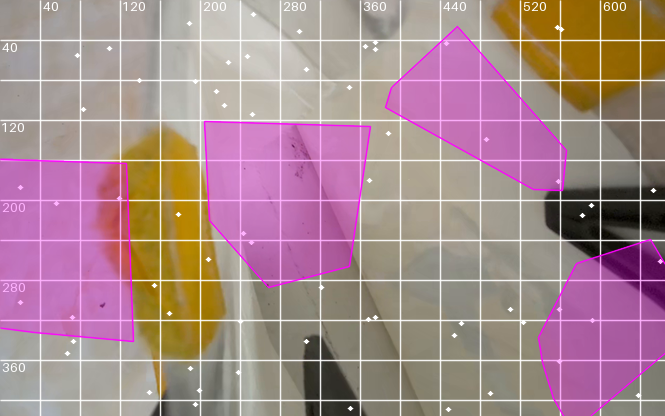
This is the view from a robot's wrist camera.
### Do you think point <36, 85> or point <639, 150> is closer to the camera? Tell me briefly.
That's point <639, 150>.

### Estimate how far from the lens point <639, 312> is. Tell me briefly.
Point <639, 312> sits about 147 millimetres away.

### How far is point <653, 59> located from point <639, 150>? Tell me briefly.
Straight line: 27 millimetres.

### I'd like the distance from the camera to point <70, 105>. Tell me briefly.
249 millimetres.

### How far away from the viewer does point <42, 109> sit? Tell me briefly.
Around 241 millimetres.

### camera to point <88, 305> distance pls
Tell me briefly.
Looks like 239 millimetres.

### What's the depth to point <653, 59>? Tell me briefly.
The camera is 104 millimetres from point <653, 59>.

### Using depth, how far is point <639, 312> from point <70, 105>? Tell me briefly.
347 millimetres

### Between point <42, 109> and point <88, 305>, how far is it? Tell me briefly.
~151 millimetres

